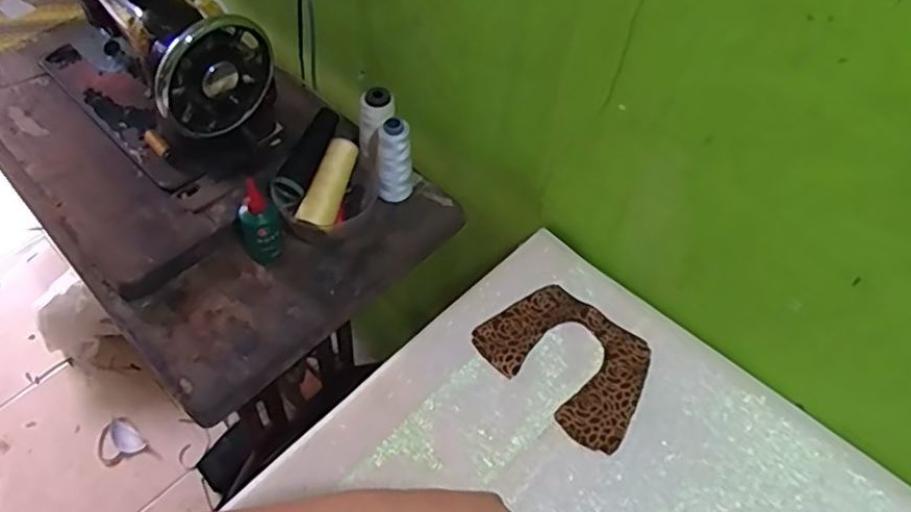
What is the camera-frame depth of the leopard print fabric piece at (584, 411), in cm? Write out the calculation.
Edges: (482, 322), (619, 447)
Real size across the line of sight ≈ 18.7 cm
Apparent size = √((619 - 482)² + (447 - 322)²) = 185 px
Focal length ≈ 650 px
Depth = focal length · real size / apparent size = 650 · 18.7 / 185 = 65.7 cm
